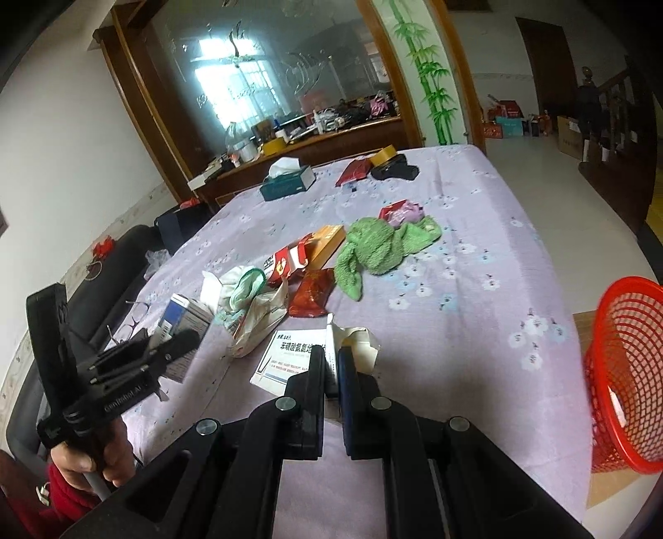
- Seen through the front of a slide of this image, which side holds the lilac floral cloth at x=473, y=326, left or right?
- Right
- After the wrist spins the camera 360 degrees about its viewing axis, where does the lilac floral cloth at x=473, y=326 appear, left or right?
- Right
